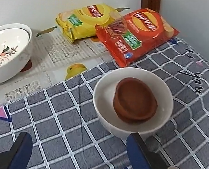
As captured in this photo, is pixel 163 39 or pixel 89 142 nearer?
pixel 89 142

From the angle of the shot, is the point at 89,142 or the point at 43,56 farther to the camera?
the point at 43,56

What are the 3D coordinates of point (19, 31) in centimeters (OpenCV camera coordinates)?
(-21.3, -14.0, 40.1)

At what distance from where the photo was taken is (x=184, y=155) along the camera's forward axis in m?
0.252

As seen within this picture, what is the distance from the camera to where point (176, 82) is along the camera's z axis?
1.140ft

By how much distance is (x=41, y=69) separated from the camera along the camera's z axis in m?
0.384

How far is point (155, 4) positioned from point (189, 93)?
43.0 centimetres

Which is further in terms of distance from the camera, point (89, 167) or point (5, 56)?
point (5, 56)

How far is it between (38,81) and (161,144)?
265 millimetres

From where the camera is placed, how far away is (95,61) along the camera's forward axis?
388 mm

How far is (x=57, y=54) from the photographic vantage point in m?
0.417

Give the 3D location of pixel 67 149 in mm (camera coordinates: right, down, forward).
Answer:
(-57, 103, 264)

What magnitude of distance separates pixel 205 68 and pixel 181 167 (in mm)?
230

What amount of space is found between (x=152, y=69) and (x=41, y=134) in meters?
0.264

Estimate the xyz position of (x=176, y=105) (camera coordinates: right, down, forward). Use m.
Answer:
(0.132, 0.037, 0.305)

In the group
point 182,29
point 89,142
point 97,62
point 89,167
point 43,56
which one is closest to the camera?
point 89,167

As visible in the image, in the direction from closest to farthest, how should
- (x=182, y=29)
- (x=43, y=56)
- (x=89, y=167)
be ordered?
(x=89, y=167), (x=43, y=56), (x=182, y=29)

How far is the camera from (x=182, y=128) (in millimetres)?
282

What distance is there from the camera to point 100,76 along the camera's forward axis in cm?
35.7

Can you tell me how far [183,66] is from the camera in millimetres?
380

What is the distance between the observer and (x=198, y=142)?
0.867 feet

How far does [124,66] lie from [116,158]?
18.3cm

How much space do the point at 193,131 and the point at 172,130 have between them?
0.043 m
